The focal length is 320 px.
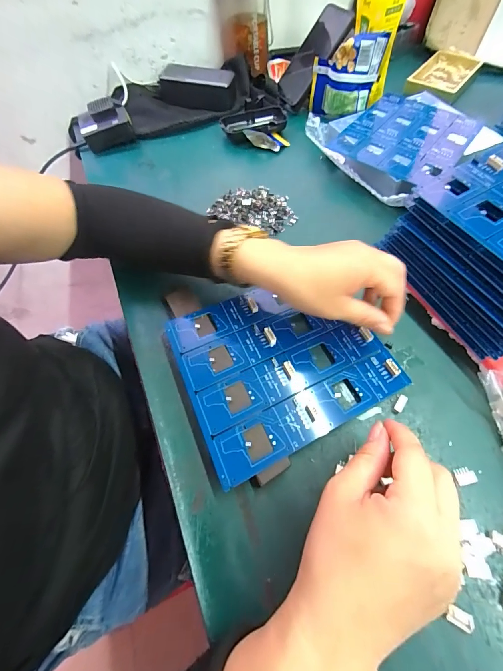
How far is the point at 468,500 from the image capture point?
0.260 meters

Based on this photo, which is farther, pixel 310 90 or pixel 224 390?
pixel 310 90

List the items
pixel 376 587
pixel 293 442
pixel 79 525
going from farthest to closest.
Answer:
pixel 79 525 > pixel 293 442 > pixel 376 587

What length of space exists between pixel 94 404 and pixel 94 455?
0.047m

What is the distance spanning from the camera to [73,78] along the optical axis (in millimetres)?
528

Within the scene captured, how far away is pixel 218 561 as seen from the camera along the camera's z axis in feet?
0.864

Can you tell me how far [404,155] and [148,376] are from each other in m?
0.425

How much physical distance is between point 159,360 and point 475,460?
29.5cm

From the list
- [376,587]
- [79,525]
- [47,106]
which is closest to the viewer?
[376,587]

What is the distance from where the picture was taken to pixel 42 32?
46.1cm

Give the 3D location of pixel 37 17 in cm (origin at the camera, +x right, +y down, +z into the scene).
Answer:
(-33.8, -50.7, 44.3)

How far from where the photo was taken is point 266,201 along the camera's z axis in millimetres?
417

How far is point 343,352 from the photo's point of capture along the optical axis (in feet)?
1.034

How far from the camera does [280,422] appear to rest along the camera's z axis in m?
0.284

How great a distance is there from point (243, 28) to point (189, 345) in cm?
60.2

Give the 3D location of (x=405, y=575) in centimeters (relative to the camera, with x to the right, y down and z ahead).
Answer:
(7.6, 11.2, 17.0)

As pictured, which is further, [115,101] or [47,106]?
[47,106]

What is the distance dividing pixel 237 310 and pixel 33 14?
0.587 metres

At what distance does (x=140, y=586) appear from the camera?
41.0cm

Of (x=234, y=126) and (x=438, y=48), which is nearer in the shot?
(x=234, y=126)

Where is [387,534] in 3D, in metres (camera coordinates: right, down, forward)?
(0.070, 0.096, 0.175)

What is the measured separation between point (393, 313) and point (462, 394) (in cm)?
10.9

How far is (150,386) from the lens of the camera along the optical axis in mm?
320
